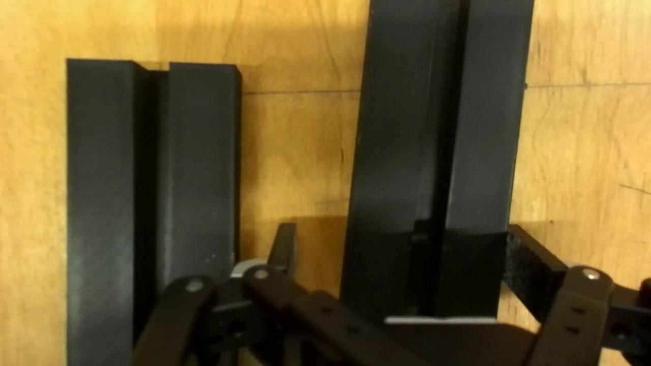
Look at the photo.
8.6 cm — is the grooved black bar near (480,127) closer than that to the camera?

no

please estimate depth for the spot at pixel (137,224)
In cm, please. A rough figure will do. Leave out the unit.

15

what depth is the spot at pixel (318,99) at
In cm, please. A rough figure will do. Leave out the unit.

16

